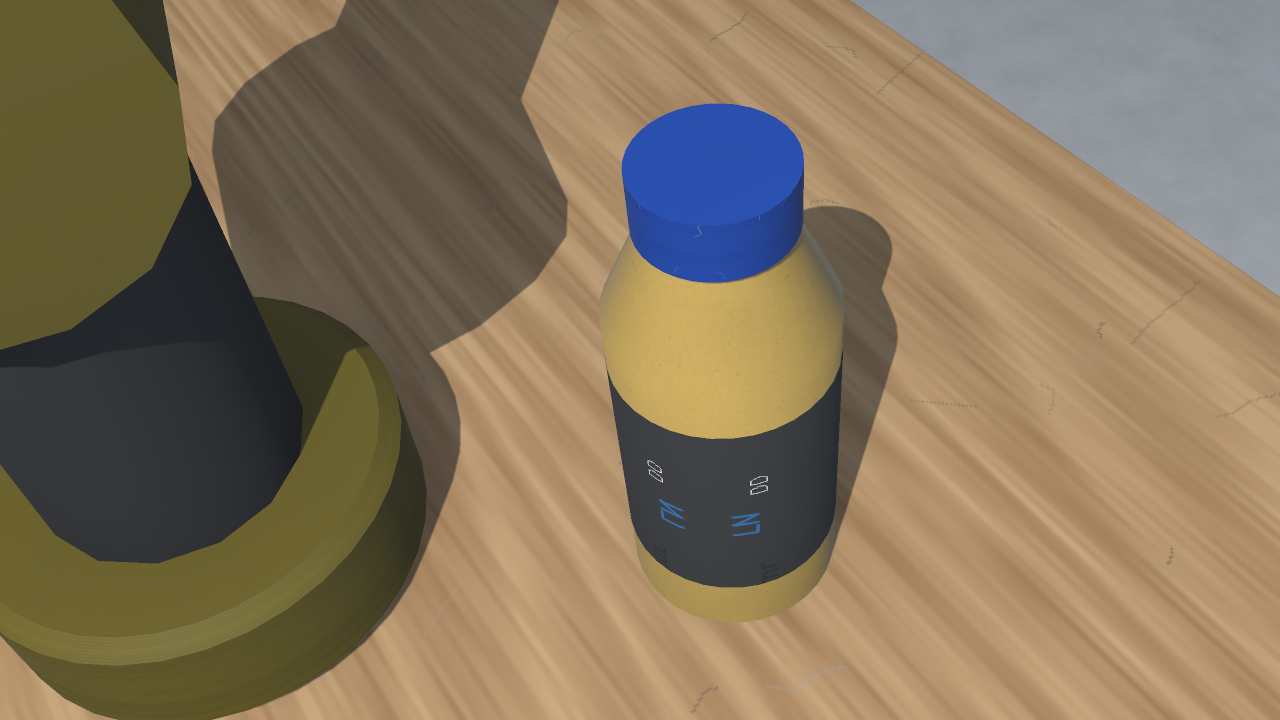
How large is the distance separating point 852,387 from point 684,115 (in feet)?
0.40

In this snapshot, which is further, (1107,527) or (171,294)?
(1107,527)

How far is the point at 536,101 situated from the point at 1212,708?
25.6 cm

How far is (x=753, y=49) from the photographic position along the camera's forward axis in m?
0.42

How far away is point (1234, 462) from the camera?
11.98 inches

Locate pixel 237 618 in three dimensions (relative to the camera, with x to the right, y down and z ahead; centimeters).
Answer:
(-8.0, 5.1, 26.2)

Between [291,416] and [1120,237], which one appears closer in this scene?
[291,416]

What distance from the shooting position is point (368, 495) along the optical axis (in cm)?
27.8

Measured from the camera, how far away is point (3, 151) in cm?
17.9

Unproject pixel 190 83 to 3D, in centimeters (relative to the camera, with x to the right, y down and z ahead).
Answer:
(-14.7, -9.0, 43.3)

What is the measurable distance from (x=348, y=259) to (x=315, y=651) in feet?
0.43

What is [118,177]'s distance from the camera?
7.39 inches

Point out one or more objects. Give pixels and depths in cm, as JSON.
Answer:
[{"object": "bottle", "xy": [724, 364], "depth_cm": 22.6}]

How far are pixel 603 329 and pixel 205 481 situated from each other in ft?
0.28

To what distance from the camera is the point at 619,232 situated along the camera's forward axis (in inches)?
14.59

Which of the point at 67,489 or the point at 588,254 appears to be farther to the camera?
the point at 588,254

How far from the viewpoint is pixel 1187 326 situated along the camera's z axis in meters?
0.33

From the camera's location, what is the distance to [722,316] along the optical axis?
0.728ft
